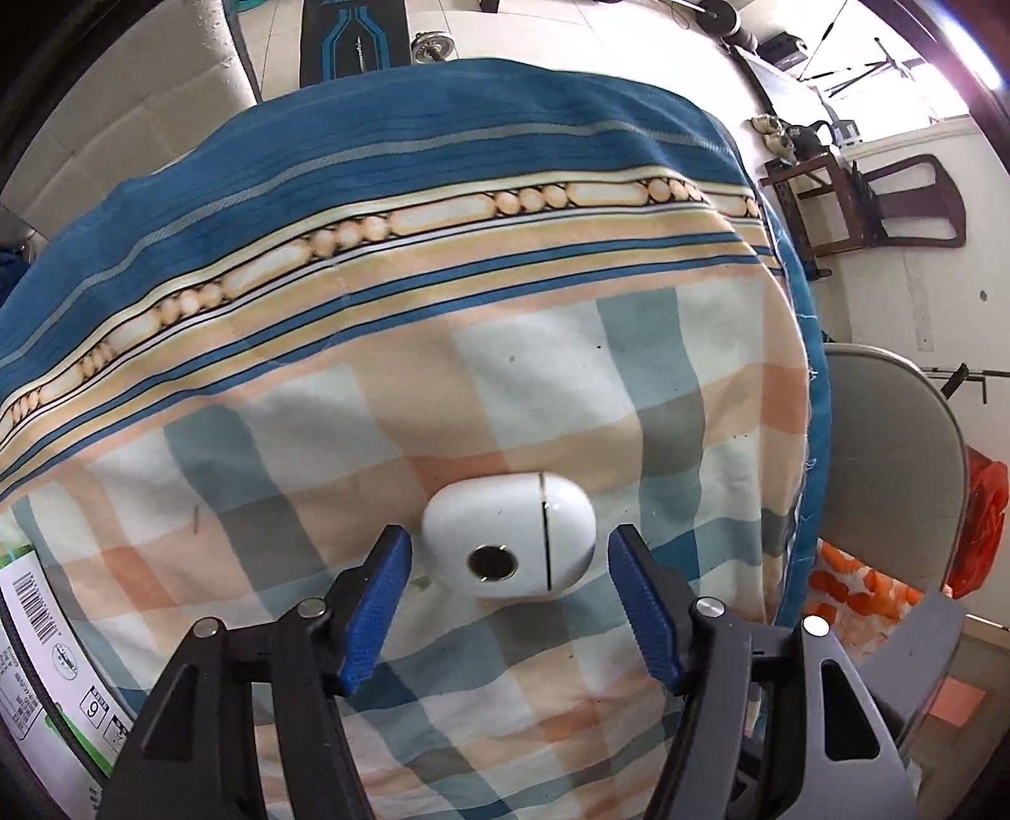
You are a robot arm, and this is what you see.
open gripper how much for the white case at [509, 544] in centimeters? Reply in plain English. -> The breadth of the white case at [509, 544] is about 4.9 centimetres.
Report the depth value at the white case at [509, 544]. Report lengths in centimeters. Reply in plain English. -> From where the picture was taken, the white case at [509, 544] is about 10.1 centimetres away.
